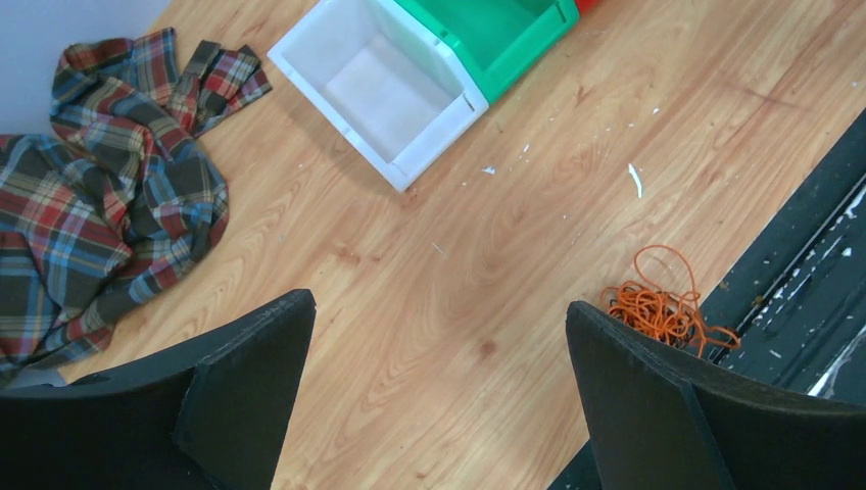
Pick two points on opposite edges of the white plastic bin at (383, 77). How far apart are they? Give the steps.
Real size ≈ 11.9 cm
Edges: (333, 124), (429, 30)
Apparent size = √((429 - 333)² + (124 - 30)²) = 134 px
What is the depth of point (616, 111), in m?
0.42
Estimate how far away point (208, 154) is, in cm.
51.0
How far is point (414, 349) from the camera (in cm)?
42.3
